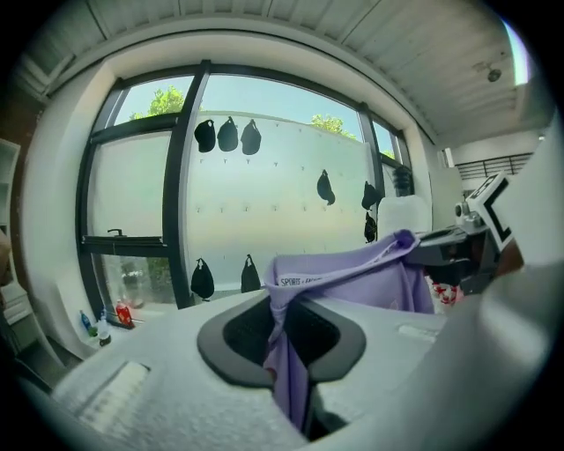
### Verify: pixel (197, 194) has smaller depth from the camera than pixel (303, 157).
Yes.

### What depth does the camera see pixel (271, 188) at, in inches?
34.7

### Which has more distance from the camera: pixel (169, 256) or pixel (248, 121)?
pixel (248, 121)

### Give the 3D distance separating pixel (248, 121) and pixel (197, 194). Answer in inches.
24.5

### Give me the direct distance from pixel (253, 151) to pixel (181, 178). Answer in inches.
19.0

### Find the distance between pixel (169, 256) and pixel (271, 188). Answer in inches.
29.9

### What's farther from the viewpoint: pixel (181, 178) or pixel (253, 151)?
pixel (253, 151)

